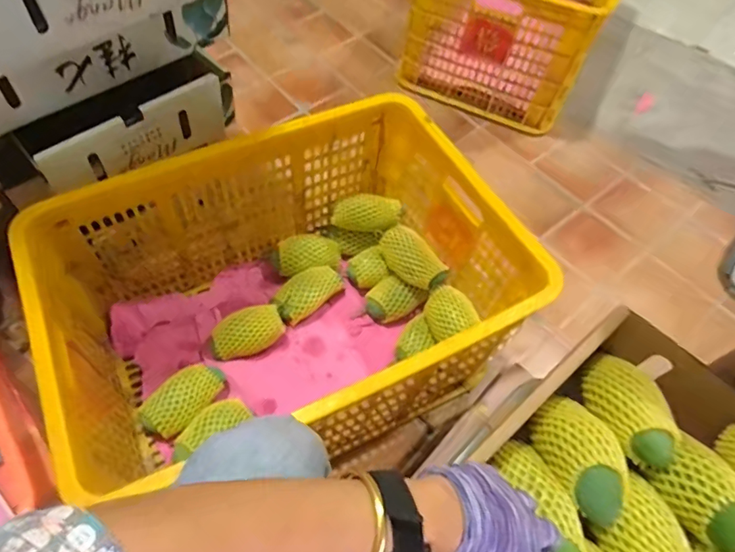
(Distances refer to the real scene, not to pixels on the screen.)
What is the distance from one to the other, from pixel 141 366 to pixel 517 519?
0.67m

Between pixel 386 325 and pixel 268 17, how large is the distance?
0.94 m

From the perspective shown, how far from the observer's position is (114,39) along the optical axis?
63.4 centimetres

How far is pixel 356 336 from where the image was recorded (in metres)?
0.89

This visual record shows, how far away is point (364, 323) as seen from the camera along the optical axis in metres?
0.90

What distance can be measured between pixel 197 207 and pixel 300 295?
0.741 feet

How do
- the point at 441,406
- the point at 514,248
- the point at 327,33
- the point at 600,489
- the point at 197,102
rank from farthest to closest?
the point at 327,33 > the point at 441,406 > the point at 197,102 > the point at 514,248 > the point at 600,489

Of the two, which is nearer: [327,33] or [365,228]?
[365,228]

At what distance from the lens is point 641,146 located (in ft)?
4.17

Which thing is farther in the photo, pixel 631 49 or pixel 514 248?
pixel 631 49

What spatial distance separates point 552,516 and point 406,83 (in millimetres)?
1113

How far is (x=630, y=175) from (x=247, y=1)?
1.05 meters

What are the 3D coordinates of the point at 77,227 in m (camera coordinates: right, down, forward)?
(-0.405, -0.068, 0.660)

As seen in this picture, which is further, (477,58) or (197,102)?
(477,58)

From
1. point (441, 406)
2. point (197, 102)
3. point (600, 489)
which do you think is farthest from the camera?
point (441, 406)

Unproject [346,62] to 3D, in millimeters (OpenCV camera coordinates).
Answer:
(-60, -582, 1355)

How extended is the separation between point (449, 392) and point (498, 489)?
51.2cm

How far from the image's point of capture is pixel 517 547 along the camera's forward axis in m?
0.33

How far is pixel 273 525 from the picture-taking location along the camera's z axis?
24.0cm

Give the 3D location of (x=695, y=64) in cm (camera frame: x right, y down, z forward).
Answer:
(89.9, -58.2, 146.0)

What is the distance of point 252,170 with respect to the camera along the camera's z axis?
0.76m

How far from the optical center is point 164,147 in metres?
0.74

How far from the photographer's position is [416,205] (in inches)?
35.70
